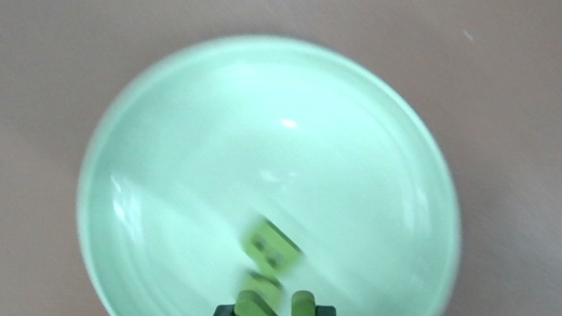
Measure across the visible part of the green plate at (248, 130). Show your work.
Real size ≈ 19.5 cm
Opposite edges: (79, 191), (457, 209)
Apparent size = √((457 − 79)² + (209 − 191)²) = 378 px
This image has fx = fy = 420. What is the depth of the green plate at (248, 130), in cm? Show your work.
Distance from the camera = focal length × real size / apparent size = 420 × 19.5 / 378 = 21.7 cm
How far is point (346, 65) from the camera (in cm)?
19.8
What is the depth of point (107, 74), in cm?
23.3
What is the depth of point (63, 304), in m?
0.267
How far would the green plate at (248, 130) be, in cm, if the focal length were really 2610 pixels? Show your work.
Distance from the camera = focal length × real size / apparent size = 2610 × 19.5 / 378 = 134.6 cm
